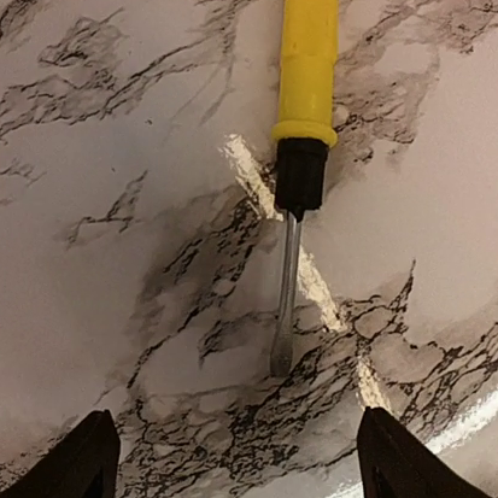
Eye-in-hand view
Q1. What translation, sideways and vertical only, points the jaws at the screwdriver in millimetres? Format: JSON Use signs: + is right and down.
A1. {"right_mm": 18, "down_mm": -64}

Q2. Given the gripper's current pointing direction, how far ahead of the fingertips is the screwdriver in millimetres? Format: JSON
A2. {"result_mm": 46}

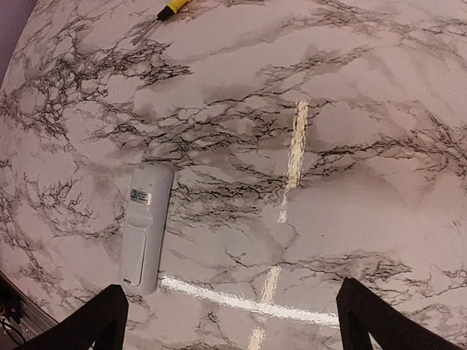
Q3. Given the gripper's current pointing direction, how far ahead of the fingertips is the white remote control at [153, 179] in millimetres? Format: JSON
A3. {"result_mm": 151}

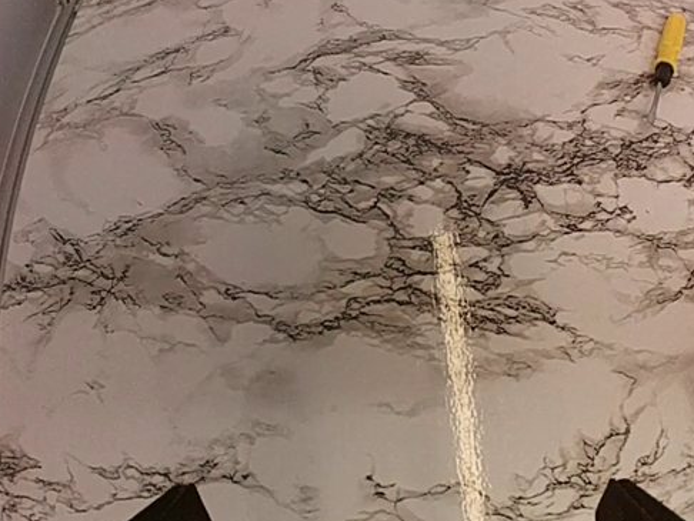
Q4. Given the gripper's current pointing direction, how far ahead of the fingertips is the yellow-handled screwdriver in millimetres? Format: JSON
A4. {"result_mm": 318}

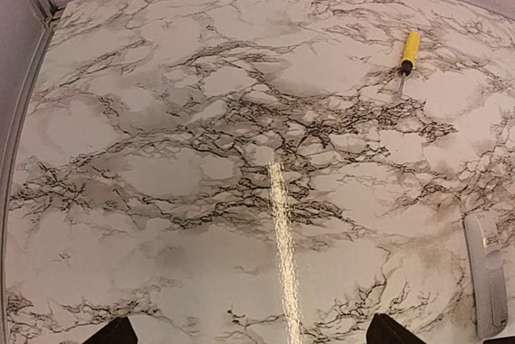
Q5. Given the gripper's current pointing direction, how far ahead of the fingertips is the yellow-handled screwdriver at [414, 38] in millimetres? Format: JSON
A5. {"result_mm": 317}

